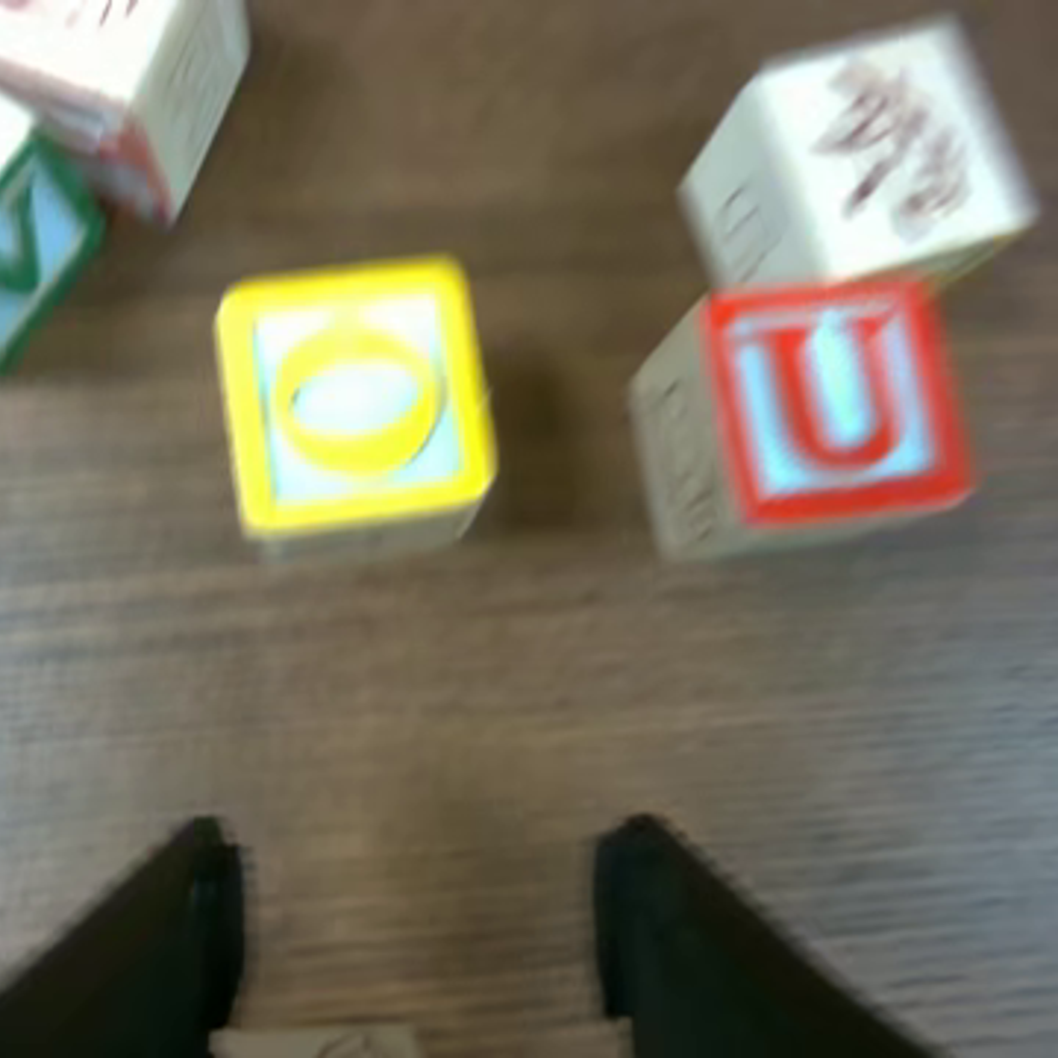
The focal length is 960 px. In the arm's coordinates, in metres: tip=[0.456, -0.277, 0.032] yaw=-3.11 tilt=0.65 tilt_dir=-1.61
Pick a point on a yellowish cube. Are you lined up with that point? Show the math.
Yellowish cube: at (360, 427)
Going straight down, the gripper lands at: (406, 824)
Offset right in the image ≈ -0.007 m
Offset up in the image ≈ 0.048 m
Image right, in the arm's axes = (cos(yaw), sin(yaw)) = (cos(-3.11), sin(-3.11)) = (-1.000, -0.032)
Image up, in the arm's axes = (-sin(yaw), cos(yaw)) = (0.032, -1.000)
Move = offset right × image right + offset up × image up = -0.007 × (-1.000, -0.032) + 0.048 × (0.032, -1.000) = (0.009, -0.048) m
Target = tip + move = (0.456, -0.277) + (0.009, -0.048) = (0.465, -0.325) m
Length of the move = √(0.009² + (-0.048)²) = 0.049 m
Lined up (within 0.02 m)? 0.049 ≥ 0.02, so no
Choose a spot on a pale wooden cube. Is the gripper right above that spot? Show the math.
Pale wooden cube: at (856, 180)
Going straight down, the gripper lands at: (406, 824)
Offset right in the image ≈ 0.056 m
Offset up in the image ≈ 0.082 m
Image right, in the arm's axes = (cos(yaw), sin(yaw)) = (cos(-3.11), sin(-3.11)) = (-1.000, -0.032)
Image up, in the arm's axes = (-sin(yaw), cos(yaw)) = (0.032, -1.000)
Move = offset right × image right + offset up × image up = 0.056 × (-1.000, -0.032) + 0.082 × (0.032, -1.000) = (-0.053, -0.084) m
Target = tip + move = (0.456, -0.277) + (-0.053, -0.084) = (0.403, -0.361) m
Length of the move = √((-0.053)² + (-0.084)²) = 0.099 m
Lined up (within 0.02 m)? 0.099 ≥ 0.02, so no
